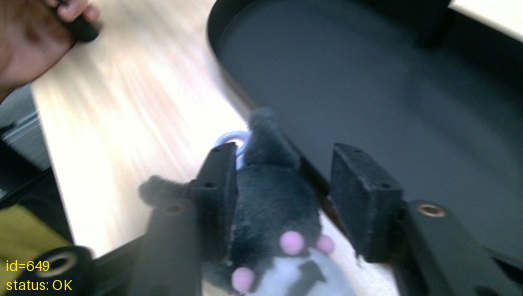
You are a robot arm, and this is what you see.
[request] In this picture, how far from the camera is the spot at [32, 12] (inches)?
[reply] about 9.7 in
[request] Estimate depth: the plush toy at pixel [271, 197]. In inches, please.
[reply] about 5.3 in
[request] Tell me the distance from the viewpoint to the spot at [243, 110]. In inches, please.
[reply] about 8.3 in
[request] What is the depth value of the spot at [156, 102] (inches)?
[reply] about 9.0 in
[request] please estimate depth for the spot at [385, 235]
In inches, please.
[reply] about 2.9 in
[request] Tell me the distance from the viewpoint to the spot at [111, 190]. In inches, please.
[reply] about 7.7 in
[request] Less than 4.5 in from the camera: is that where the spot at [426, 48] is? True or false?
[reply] false
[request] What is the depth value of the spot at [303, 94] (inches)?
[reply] about 8.2 in
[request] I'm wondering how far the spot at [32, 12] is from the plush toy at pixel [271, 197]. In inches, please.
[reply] about 11.3 in
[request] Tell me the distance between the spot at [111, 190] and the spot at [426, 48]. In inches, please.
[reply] about 10.3 in
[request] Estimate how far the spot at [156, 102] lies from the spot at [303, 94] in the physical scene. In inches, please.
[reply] about 4.9 in
